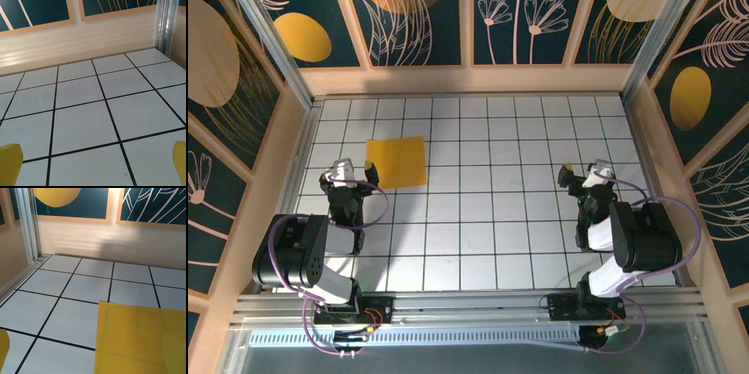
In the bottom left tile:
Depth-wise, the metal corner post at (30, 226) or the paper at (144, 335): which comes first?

The paper.

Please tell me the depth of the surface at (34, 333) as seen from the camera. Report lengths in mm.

Approximately 236 millimetres.

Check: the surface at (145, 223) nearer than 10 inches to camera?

Nope.

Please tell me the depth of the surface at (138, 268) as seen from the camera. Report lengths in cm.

Approximately 44.5 centimetres.

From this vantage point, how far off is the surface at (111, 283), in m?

Approximately 0.370 metres.

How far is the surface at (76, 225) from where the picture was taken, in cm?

Approximately 47.1 centimetres.

